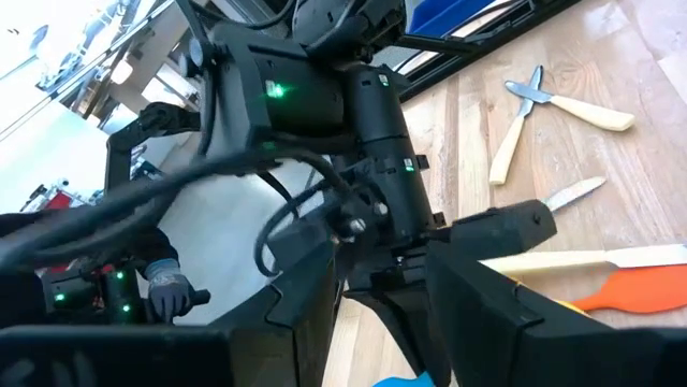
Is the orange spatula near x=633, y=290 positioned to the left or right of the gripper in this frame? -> right
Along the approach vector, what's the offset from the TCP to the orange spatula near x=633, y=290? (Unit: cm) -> around 13.7 centimetres
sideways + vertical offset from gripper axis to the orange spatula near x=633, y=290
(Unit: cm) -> 22.0 centimetres to the right / 11.0 centimetres down
